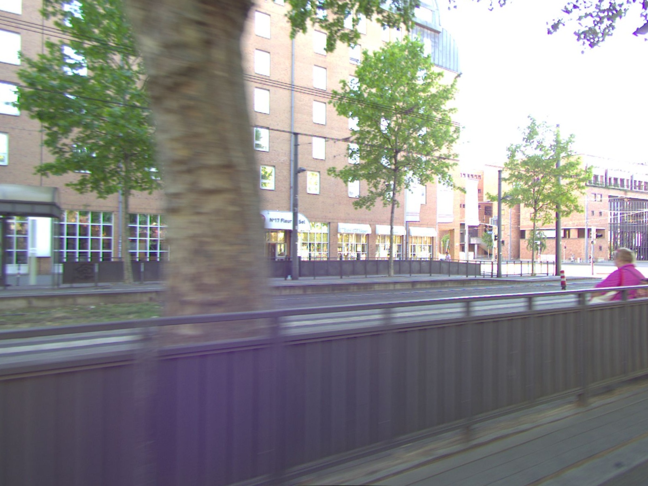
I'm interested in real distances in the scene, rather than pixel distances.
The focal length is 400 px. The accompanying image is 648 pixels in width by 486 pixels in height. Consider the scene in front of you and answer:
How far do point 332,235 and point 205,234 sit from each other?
30.4 metres

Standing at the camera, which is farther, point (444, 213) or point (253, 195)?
point (444, 213)

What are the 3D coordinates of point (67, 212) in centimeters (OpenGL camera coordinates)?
(-1536, 176, -2487)

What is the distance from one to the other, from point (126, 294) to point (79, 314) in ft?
7.47

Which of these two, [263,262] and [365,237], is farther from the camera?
[365,237]

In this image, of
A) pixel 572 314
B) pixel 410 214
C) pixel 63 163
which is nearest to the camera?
pixel 572 314

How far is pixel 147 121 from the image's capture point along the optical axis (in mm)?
2925

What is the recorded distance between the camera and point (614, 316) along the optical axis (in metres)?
3.67

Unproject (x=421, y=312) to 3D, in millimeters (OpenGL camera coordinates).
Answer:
(1894, -1285, -7591)

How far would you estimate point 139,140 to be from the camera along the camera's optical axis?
13.7 m

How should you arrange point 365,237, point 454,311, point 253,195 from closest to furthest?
point 253,195, point 454,311, point 365,237

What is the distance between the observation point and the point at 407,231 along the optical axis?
121 feet

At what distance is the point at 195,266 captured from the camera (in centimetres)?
284

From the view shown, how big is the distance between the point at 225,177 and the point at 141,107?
794 mm

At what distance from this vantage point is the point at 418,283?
673 inches

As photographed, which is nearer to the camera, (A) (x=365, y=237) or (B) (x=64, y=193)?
(B) (x=64, y=193)

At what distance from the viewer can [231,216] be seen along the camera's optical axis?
2922 mm

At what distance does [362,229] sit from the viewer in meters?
34.2

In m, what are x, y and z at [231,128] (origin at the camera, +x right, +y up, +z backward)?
(-0.68, 0.80, -2.97)

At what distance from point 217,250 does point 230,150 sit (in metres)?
0.71

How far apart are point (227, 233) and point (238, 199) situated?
0.26 metres

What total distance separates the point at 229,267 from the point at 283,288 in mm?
11537

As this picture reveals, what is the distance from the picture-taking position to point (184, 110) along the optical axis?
2.81m
